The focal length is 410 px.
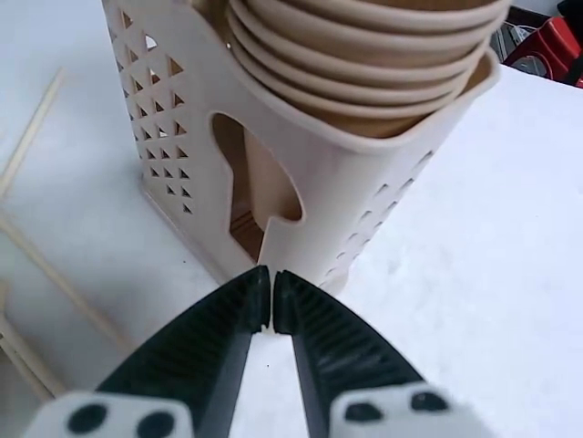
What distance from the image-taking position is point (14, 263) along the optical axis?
22.6 cm

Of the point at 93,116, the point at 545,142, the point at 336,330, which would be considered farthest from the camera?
the point at 545,142

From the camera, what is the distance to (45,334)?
210 millimetres

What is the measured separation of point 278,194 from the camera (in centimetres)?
14.5

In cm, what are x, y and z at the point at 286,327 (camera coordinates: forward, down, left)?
(12.7, 3.3, 0.4)

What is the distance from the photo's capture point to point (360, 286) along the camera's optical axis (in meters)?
0.256

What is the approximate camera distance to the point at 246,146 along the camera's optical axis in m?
0.145

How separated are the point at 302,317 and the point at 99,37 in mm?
326

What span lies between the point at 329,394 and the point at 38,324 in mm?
192

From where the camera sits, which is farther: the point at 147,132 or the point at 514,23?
the point at 514,23

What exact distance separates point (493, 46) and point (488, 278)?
1689 millimetres

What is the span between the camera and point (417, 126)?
106mm

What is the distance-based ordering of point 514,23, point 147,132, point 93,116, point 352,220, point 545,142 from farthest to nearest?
point 514,23 > point 545,142 > point 93,116 > point 147,132 > point 352,220

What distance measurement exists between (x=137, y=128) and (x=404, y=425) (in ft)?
0.621

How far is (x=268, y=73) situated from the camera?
105 millimetres

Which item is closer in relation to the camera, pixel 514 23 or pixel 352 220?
pixel 352 220

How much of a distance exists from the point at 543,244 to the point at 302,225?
0.239 metres

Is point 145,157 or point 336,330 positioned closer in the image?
point 336,330

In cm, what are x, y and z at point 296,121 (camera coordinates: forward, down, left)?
(10.5, -2.5, 0.1)

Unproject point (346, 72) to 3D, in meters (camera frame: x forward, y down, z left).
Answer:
(0.094, -0.033, -0.010)

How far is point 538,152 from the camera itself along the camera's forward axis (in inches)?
13.87

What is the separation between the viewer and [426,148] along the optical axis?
127mm

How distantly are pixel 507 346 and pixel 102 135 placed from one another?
296mm
